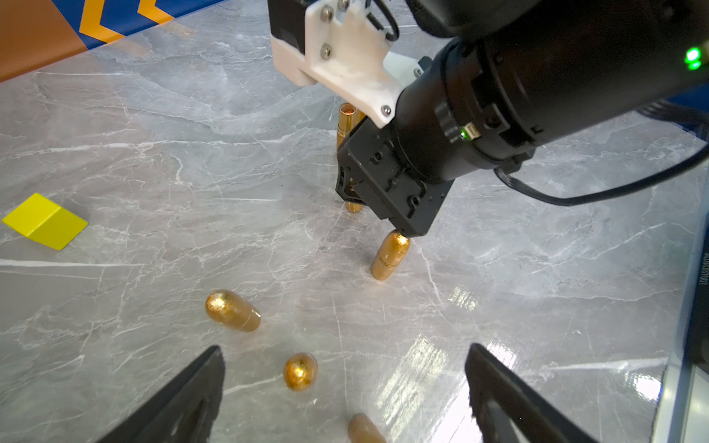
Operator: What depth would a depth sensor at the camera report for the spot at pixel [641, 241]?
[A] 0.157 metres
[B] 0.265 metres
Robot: [B]
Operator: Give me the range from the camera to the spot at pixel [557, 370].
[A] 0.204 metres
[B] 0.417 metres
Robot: [A]
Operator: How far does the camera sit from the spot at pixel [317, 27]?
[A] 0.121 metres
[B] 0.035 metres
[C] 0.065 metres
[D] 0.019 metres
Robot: [A]
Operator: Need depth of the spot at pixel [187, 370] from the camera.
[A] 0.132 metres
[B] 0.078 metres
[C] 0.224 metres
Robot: [B]
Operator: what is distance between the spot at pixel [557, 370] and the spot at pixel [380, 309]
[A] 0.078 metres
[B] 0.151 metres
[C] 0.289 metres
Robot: [B]
